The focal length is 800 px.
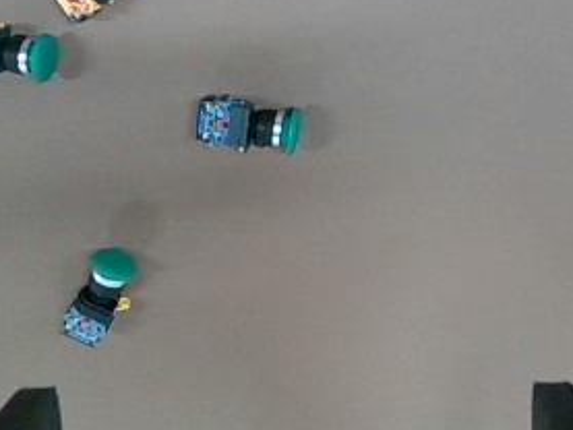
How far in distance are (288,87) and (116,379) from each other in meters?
0.306

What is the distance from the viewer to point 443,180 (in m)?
0.653

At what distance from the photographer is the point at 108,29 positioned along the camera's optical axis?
627 mm

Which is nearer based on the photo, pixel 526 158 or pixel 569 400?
pixel 569 400

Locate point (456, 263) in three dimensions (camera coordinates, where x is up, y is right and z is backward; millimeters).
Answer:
(-40, 144, -679)

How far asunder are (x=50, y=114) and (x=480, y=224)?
363 millimetres

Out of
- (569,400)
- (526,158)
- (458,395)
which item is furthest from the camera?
(458,395)

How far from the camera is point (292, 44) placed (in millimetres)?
621

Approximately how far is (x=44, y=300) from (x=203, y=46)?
10.43 inches

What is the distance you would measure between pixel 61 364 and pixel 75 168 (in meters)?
0.184

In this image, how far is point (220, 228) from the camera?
2.238 ft

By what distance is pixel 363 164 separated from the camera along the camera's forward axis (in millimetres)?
652

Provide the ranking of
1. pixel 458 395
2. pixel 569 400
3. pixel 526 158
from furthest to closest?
1. pixel 458 395
2. pixel 526 158
3. pixel 569 400

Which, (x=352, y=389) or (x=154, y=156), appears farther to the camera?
(x=352, y=389)

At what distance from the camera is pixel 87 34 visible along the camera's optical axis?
2.064 ft

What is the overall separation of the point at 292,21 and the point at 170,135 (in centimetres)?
13.6

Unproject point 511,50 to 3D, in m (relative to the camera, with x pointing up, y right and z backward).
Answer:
(0.129, 0.178, -0.609)

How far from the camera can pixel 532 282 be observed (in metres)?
0.681

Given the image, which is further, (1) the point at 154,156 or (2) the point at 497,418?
(2) the point at 497,418

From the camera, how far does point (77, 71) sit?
2.104 feet

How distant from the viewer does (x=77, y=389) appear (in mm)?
750

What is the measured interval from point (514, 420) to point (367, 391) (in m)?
0.135

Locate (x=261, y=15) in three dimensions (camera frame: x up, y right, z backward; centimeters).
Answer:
(15.6, -1.9, -61.4)
